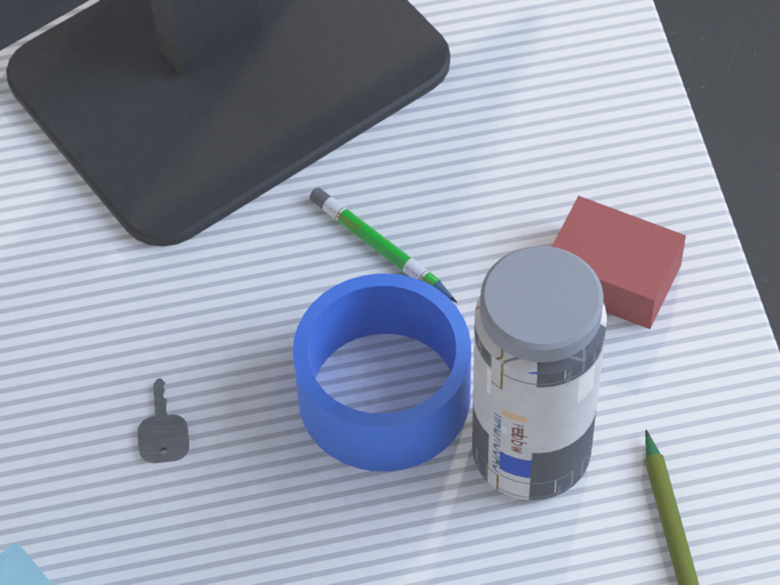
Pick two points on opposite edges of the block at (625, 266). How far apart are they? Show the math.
Physical size: about 6.7 cm
Opposite edges: (555, 239), (672, 284)
Apparent size = sqrt((672 - 555)^2 + (284 - 239)^2) = 125 px
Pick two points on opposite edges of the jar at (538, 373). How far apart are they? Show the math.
Physical size: about 6.0 cm
Opposite edges: (473, 371), (599, 375)
Apparent size = sqrt((599 - 473)^2 + (375 - 371)^2) = 126 px
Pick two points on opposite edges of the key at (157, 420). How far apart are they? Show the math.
Physical size: about 2.2 cm
Opposite edges: (141, 421), (183, 419)
Apparent size = sqrt((183 - 141)^2 + (421 - 419)^2) = 42 px
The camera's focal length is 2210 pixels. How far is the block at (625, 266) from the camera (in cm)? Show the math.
Depth = focal length * physical size / apparent size = 2210 * 6.7 / 125 = 118.5 cm
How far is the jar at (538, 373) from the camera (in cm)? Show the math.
Depth = focal length * physical size / apparent size = 2210 * 6.0 / 126 = 105.2 cm
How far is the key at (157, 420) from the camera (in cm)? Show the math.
Depth = focal length * physical size / apparent size = 2210 * 2.2 / 42 = 115.8 cm
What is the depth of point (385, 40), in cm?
128.5
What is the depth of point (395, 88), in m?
1.27
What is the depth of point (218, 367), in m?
1.18
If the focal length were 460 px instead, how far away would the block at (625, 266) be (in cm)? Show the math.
Depth = focal length * physical size / apparent size = 460 * 6.7 / 125 = 24.7 cm
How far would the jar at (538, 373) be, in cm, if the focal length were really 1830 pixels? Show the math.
Depth = focal length * physical size / apparent size = 1830 * 6.0 / 126 = 87.1 cm
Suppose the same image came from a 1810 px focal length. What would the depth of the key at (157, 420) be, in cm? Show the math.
Depth = focal length * physical size / apparent size = 1810 * 2.2 / 42 = 94.8 cm
